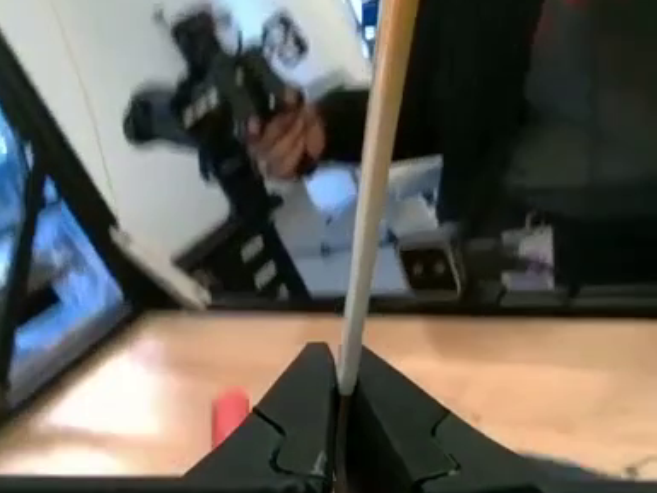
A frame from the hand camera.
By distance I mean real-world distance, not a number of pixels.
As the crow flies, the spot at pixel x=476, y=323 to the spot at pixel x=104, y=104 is 207 cm.
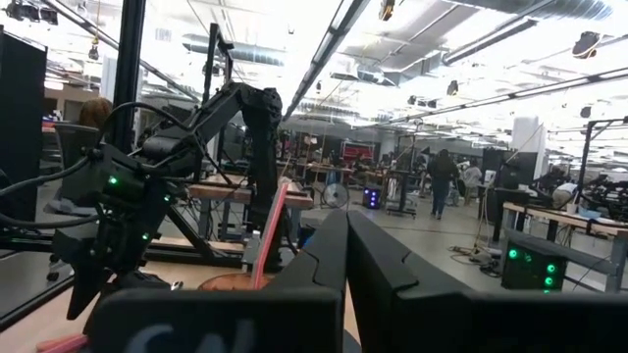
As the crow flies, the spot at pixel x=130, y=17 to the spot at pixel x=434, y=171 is 522 cm.
